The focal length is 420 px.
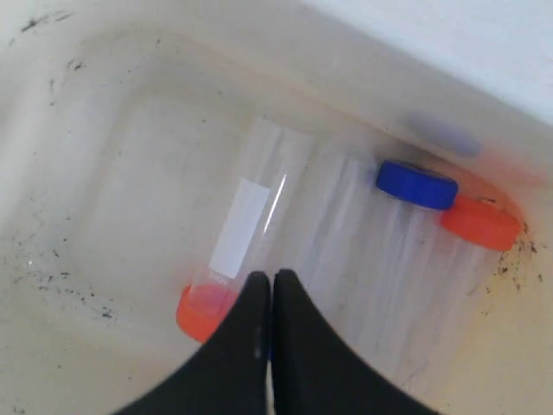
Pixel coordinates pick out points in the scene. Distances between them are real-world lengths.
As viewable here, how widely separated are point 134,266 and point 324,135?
11.5 centimetres

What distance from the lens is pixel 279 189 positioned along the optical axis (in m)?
0.21

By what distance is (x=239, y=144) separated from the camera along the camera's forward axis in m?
0.20

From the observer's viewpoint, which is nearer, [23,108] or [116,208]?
[23,108]

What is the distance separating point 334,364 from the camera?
0.241ft

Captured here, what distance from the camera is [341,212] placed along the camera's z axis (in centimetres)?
21.4

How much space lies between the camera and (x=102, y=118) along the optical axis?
19.4 cm

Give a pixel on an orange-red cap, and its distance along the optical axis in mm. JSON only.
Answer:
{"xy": [200, 314], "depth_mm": 192}

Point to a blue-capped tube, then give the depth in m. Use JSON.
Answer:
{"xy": [416, 183], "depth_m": 0.185}

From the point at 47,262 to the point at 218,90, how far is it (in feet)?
0.40

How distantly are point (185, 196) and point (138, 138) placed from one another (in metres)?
0.04

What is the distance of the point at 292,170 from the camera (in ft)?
0.68

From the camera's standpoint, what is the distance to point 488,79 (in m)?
0.12

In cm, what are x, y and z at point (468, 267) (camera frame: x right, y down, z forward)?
(10.0, 4.0, 22.1)

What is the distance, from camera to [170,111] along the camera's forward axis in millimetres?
196

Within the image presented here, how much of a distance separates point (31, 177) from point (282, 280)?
0.14 m

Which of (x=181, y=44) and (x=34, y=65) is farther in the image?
(x=181, y=44)

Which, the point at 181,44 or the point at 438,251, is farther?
the point at 438,251

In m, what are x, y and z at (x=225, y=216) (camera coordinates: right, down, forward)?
(-0.024, 0.013, 0.211)
